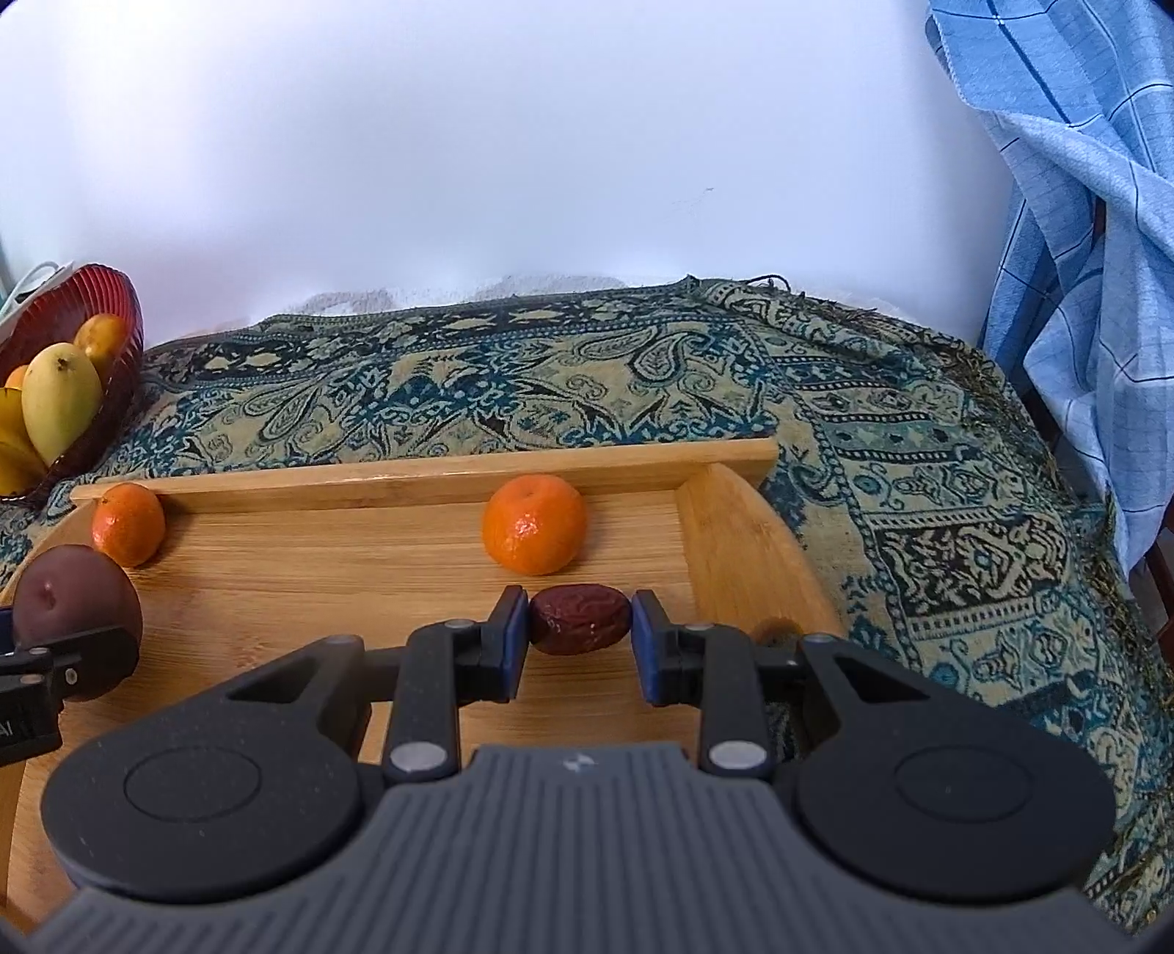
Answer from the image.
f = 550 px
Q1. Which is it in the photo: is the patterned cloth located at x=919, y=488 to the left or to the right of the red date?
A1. Right

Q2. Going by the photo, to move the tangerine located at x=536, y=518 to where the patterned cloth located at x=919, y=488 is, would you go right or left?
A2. Right

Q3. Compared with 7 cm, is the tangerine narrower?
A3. Yes

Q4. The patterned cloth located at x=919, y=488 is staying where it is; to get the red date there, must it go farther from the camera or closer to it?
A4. Farther

